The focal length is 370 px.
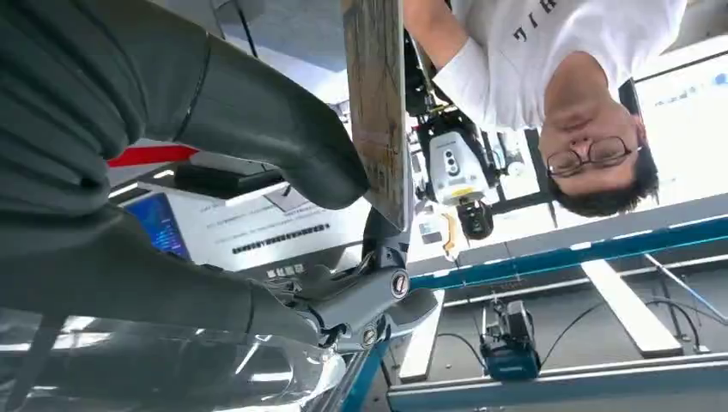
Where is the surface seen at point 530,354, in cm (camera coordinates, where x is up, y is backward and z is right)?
(-75.5, -191.3, 85.7)

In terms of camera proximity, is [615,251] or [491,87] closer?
[491,87]

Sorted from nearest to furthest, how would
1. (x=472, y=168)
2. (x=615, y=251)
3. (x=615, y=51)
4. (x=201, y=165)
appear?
(x=615, y=51) < (x=201, y=165) < (x=472, y=168) < (x=615, y=251)

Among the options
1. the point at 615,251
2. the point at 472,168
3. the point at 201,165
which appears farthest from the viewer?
the point at 615,251

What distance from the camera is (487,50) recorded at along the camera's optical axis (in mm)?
812

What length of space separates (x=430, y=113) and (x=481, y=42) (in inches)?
47.20

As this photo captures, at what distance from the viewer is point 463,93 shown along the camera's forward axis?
82.4 centimetres

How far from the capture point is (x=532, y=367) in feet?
6.23

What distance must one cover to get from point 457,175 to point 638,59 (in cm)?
111.2

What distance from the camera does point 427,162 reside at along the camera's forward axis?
1949 millimetres

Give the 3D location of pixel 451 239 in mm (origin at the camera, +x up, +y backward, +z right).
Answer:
(-167, -1965, 457)

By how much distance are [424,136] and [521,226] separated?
11.416ft

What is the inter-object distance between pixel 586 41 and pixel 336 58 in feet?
10.02

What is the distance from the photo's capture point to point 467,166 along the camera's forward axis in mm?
1847

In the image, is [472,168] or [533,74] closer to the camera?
[533,74]

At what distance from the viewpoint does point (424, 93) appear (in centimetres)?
194.1

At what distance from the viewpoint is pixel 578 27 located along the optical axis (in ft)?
2.42

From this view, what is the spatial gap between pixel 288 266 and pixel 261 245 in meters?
0.51

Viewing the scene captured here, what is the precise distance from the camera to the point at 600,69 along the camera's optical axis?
74.9 cm

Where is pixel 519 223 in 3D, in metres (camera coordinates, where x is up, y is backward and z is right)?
(-0.203, -4.946, 2.069)

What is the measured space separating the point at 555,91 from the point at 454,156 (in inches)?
44.02

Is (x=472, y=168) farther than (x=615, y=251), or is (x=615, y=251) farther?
(x=615, y=251)

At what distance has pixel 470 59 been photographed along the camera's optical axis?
31.14 inches
